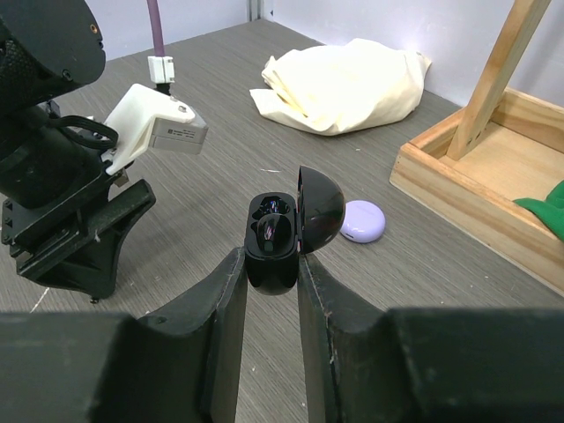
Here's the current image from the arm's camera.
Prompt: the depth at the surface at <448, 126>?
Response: Approx. 40 cm.

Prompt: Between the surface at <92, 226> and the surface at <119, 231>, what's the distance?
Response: Approx. 2 cm.

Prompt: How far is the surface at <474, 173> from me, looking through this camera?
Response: Approx. 42 cm.

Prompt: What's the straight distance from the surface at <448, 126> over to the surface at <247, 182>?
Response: Approx. 25 cm.

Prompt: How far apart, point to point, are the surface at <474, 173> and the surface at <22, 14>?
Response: Approx. 44 cm.

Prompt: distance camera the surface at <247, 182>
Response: Approx. 41 cm.

